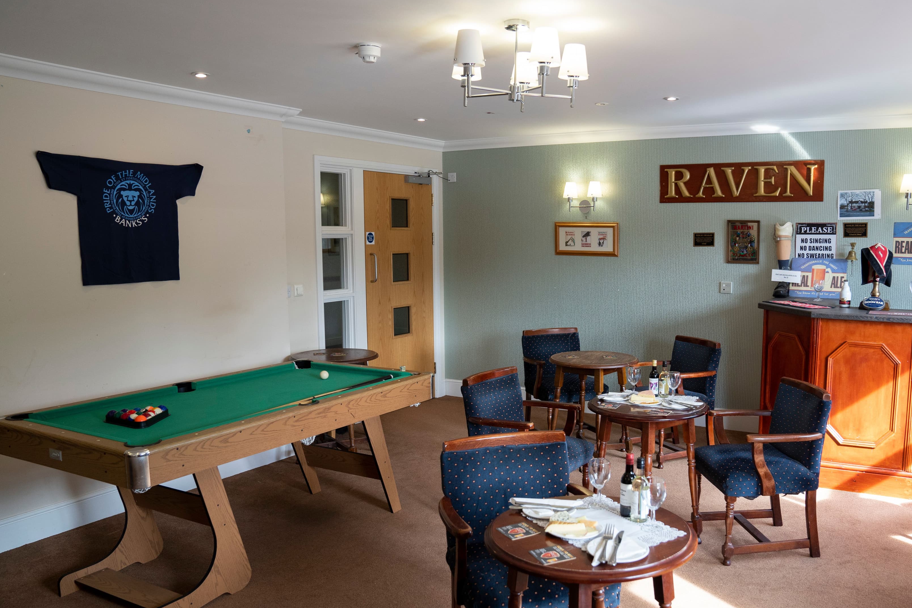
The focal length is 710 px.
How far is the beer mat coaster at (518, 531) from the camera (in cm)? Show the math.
Endpoints: (497, 529), (539, 532)
Actual size: about 13.6 cm
Size in pixels = sqrt((539 - 497)^2 + (532 - 529)^2) = 42 px
Depth = focal length * actual size / size in pixels = 710 * 13.6 / 42 = 229.9 cm
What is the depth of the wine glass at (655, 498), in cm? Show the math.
Endpoints: (650, 476), (654, 520)
Actual size: about 14.9 cm
Size in pixels = sqrt((654 - 650)^2 + (520 - 476)^2) = 44 px
Depth = focal length * actual size / size in pixels = 710 * 14.9 / 44 = 240.4 cm
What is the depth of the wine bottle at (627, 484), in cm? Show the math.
Endpoints: (631, 452), (623, 517)
Actual size: about 21.9 cm
Size in pixels = sqrt((631 - 623)^2 + (517 - 452)^2) = 65 px
Depth = focal length * actual size / size in pixels = 710 * 21.9 / 65 = 239.2 cm
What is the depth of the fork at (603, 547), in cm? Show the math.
Endpoints: (609, 523), (610, 563)
Actual size: about 12.5 cm
Size in pixels = sqrt((610 - 609)^2 + (563 - 523)^2) = 40 px
Depth = focal length * actual size / size in pixels = 710 * 12.5 / 40 = 221.9 cm
